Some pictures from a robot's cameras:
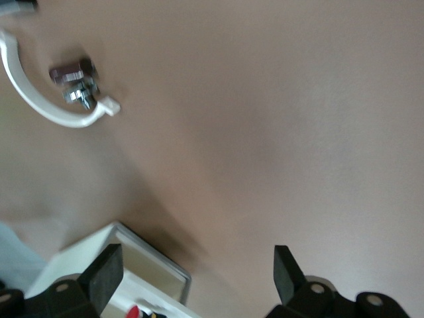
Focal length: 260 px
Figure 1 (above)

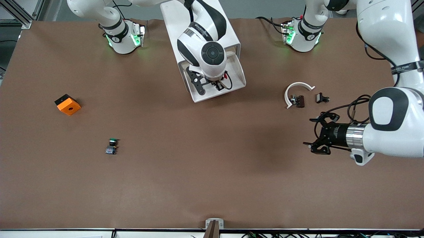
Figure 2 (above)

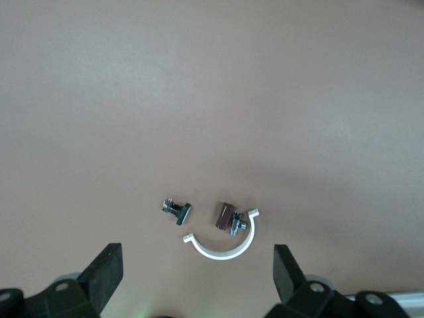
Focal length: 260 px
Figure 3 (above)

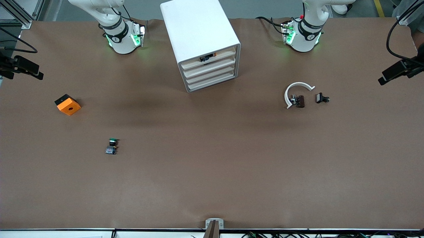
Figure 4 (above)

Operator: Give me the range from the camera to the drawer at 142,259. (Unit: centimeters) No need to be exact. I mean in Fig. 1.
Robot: From where the picture was taken, the drawer at 142,259 is about 67 centimetres away.
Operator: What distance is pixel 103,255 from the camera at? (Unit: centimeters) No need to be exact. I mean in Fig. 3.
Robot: Relative to the camera, pixel 103,255 sits at a depth of 13 centimetres.
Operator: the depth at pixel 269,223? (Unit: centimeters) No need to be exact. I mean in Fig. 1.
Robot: By my estimate, pixel 269,223 is 52 centimetres from the camera.
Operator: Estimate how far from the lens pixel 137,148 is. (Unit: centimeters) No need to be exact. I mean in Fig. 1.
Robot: Pixel 137,148 sits 47 centimetres from the camera.
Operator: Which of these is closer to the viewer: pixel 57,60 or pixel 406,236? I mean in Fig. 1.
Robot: Of the two, pixel 57,60 and pixel 406,236, the one nearest the camera is pixel 57,60.
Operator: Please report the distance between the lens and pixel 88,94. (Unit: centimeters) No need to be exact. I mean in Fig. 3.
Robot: The camera sees pixel 88,94 at a depth of 59 centimetres.
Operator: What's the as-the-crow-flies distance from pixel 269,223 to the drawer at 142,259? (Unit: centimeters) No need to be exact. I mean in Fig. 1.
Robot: Measured in 3D, the distance from pixel 269,223 to the drawer at 142,259 is 36 centimetres.
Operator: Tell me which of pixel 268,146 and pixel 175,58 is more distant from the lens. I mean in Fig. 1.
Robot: Between pixel 268,146 and pixel 175,58, the more distant from the lens is pixel 268,146.
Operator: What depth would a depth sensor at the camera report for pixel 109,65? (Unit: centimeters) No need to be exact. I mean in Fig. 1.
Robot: From where the picture was taken, pixel 109,65 is about 38 centimetres away.
